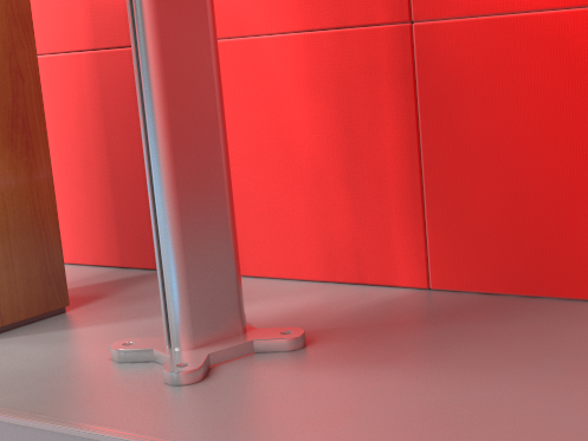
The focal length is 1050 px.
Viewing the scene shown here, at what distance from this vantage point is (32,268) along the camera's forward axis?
1993 mm

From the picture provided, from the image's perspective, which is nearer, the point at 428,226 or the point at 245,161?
the point at 428,226

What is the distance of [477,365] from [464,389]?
3.9 inches

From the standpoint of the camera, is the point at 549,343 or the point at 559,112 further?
the point at 559,112

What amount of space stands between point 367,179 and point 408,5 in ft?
1.11

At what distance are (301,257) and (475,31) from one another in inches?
22.9

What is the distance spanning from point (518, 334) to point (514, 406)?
0.31 m

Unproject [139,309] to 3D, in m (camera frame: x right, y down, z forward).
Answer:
(-0.30, 0.17, 2.04)

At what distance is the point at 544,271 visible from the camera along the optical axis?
1.87m

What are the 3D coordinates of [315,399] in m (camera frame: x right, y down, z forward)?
(0.03, 0.25, 1.49)

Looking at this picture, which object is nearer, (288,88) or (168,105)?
(168,105)

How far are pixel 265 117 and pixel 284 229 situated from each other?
0.23 metres

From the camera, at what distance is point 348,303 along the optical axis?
77.1 inches

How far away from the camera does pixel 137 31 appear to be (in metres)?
1.59

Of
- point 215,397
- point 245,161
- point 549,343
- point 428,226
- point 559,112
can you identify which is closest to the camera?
point 215,397

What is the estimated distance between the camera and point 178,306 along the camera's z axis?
1666mm

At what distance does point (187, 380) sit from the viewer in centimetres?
158

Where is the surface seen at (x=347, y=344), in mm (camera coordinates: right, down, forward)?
(86, 202, 1715)

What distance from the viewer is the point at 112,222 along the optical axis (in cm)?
239

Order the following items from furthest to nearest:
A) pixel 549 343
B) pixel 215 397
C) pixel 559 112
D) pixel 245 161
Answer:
pixel 245 161
pixel 559 112
pixel 549 343
pixel 215 397

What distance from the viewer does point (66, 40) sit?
7.71 feet

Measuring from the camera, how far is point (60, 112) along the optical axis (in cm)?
240

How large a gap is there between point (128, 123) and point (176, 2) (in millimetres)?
738
